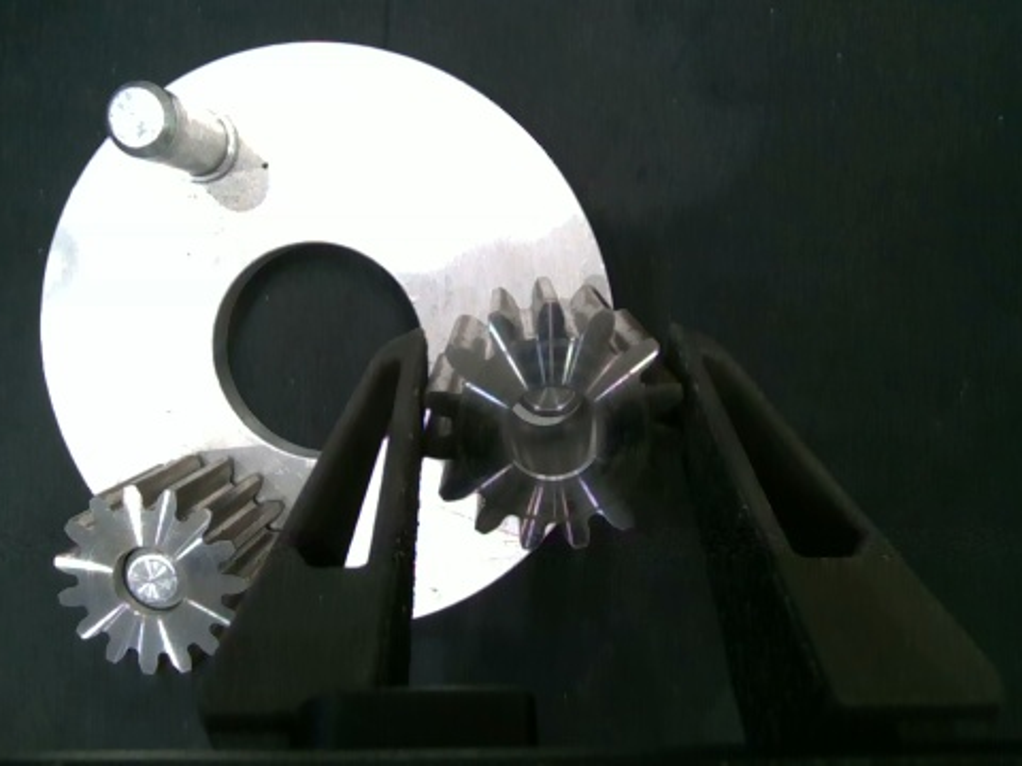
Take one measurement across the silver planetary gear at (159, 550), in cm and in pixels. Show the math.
Real span ≈ 4.4 cm
Edges: (107, 653), (204, 464)
Span in the image = √((204 − 107)² + (653 − 464)²) = 212 px
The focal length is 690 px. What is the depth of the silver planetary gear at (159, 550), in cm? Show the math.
Depth = focal length × real span / span in the image = 690 × 4.4 / 212 = 14.3 cm
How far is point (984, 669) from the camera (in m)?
0.064
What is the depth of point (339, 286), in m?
0.165
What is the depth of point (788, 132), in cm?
15.3
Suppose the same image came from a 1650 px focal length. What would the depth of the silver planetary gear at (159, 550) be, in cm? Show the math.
Depth = focal length × real span / span in the image = 1650 × 4.4 / 212 = 34.2 cm
